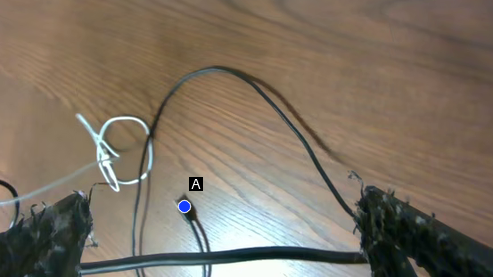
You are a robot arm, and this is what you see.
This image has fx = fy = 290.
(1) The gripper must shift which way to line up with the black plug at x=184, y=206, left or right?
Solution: Left
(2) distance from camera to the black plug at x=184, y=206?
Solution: 37.5 centimeters
